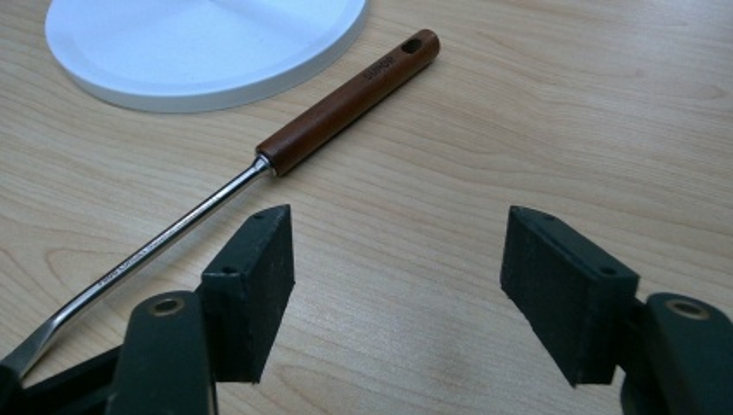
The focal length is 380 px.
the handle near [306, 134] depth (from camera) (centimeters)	17.8
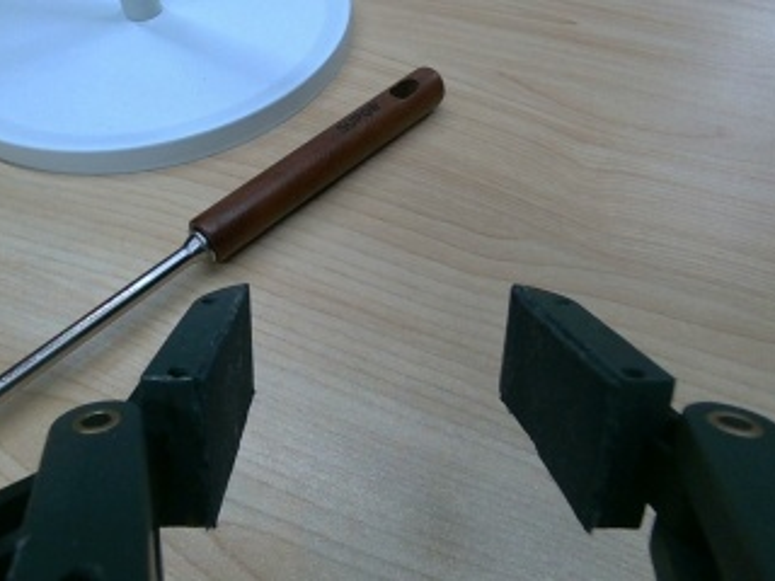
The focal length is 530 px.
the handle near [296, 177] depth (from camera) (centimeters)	19.1
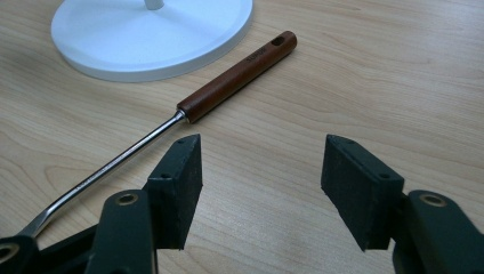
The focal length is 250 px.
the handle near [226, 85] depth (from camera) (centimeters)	19.0
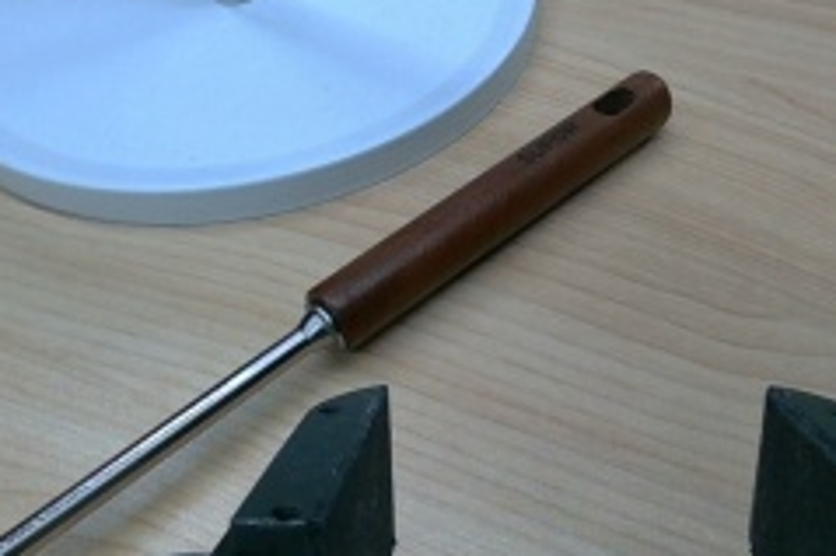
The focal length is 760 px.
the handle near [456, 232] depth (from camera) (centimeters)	19.2
